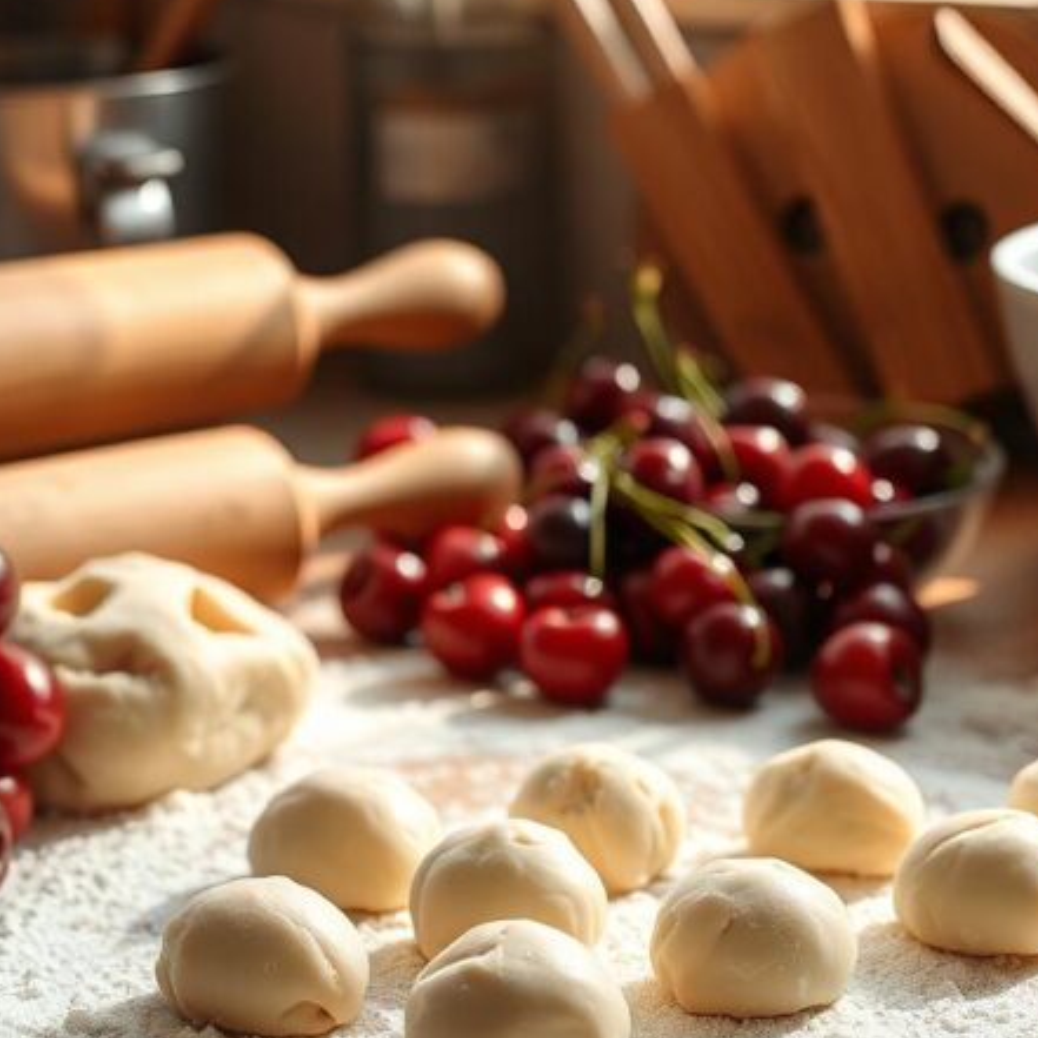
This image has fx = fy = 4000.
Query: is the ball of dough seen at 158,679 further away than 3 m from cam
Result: no
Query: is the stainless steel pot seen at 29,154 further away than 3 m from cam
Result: no
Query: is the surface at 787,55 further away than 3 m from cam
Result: no
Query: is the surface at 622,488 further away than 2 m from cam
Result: no
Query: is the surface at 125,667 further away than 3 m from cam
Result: no
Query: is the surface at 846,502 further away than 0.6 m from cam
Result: yes
